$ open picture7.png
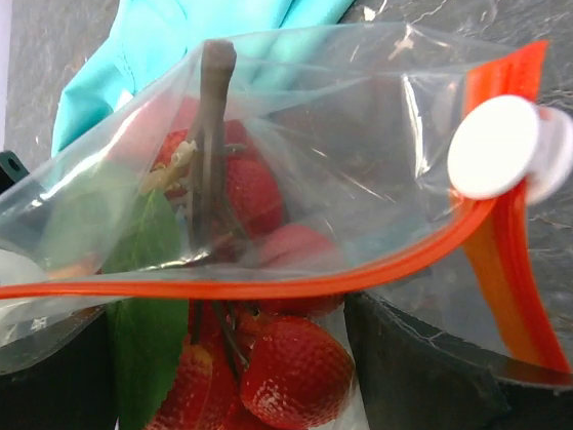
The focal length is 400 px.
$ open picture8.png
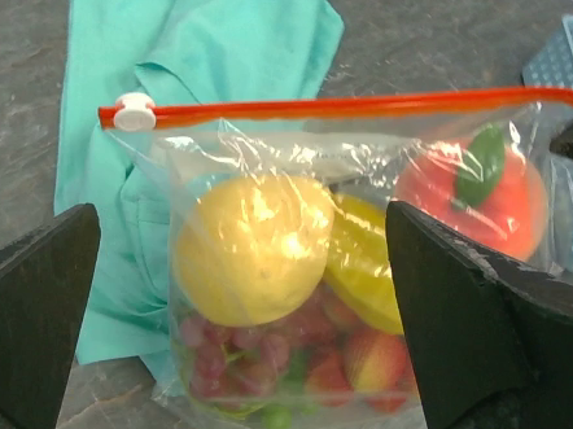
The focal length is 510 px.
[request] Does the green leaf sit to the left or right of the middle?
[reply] right
